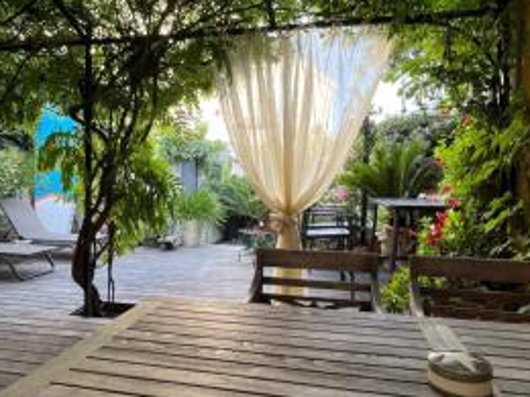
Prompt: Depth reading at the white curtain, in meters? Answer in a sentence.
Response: The white curtain lies at roughly 3.3 m from the camera.

